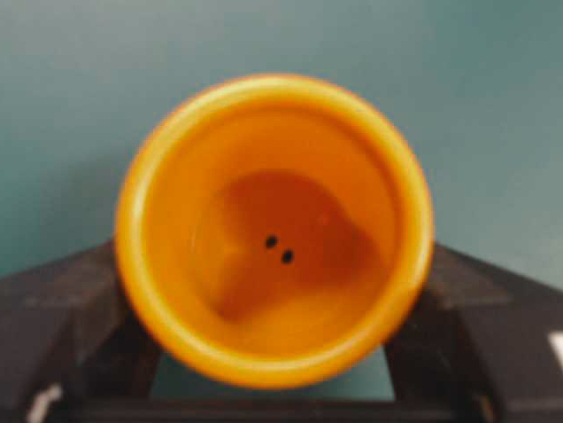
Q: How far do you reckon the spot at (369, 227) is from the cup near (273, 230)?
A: Approximately 3.4 cm
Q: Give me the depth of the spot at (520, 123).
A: Approximately 15.8 cm
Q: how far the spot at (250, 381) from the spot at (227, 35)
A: Approximately 9.4 cm
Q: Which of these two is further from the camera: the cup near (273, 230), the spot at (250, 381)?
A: The cup near (273, 230)
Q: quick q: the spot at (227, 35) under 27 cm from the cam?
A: Yes
